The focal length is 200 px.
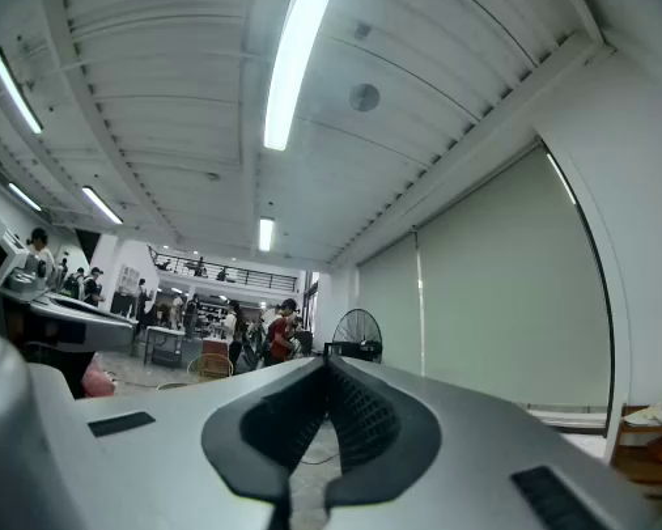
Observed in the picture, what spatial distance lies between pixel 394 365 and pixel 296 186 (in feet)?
9.783

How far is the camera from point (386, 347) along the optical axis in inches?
117.83

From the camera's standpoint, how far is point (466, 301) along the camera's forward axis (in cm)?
183.0

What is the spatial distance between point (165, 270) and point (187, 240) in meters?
2.086

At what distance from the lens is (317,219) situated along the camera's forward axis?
345.8 centimetres

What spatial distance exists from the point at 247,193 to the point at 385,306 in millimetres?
2733

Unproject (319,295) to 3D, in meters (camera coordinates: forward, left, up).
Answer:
(5.692, 0.318, -0.872)

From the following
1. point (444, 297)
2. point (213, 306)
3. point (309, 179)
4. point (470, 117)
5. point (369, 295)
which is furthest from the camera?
point (213, 306)

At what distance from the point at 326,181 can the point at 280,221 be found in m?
1.411

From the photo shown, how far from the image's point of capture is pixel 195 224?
3.704 meters

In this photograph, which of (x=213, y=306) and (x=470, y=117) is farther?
(x=213, y=306)

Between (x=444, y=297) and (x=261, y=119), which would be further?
(x=444, y=297)

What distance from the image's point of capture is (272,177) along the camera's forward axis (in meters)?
2.486

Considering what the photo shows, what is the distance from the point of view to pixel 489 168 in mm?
1623

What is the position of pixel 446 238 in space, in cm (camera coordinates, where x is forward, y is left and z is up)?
(220.4, -140.2, 30.8)

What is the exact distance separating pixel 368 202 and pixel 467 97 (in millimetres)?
1878

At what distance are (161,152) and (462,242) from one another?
12.839ft

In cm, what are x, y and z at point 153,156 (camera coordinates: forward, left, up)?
(195.8, 244.4, 147.8)

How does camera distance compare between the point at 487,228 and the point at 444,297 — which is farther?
the point at 444,297

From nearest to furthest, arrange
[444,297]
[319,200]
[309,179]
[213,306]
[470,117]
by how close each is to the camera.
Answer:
[470,117]
[444,297]
[309,179]
[319,200]
[213,306]

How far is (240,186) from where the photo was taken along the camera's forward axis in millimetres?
2644

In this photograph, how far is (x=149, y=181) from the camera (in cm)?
239.1

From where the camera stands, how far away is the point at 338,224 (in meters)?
3.583
